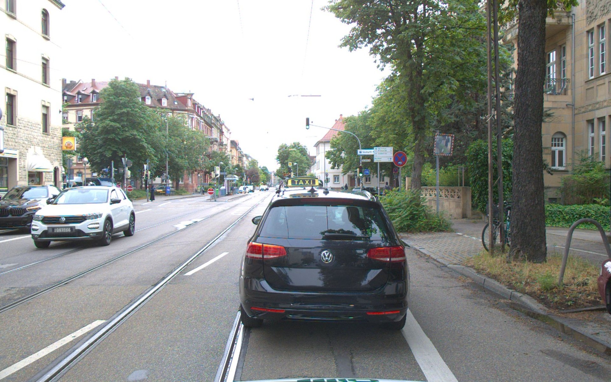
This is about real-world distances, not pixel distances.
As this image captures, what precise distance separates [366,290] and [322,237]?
2.00 ft

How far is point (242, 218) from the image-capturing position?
24256mm

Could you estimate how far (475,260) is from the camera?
1008 cm

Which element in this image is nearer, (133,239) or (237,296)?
(237,296)

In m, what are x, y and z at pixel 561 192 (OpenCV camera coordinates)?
(10.98, 0.17, 22.43)

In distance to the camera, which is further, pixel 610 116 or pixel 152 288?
pixel 610 116

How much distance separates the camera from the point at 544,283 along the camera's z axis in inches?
305

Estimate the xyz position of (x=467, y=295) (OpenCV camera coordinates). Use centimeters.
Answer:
(235, 154, 769)

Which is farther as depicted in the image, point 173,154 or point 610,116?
point 173,154

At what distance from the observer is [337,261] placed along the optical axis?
15.3ft

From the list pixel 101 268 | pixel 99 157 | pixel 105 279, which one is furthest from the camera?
pixel 99 157

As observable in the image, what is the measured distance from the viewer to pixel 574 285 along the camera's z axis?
7511 millimetres

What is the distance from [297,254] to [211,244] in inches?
369

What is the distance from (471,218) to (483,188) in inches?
125

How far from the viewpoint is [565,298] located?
7.14m

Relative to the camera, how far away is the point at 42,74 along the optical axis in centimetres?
3815

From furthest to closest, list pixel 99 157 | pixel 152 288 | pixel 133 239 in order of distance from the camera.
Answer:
pixel 99 157, pixel 133 239, pixel 152 288

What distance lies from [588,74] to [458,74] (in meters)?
8.81

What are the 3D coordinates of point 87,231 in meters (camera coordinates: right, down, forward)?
(-5.80, 1.09, 13.37)

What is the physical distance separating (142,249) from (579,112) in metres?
21.7

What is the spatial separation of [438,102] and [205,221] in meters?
11.0

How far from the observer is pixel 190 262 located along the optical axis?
10.4 metres

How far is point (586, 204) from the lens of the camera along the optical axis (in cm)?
1937
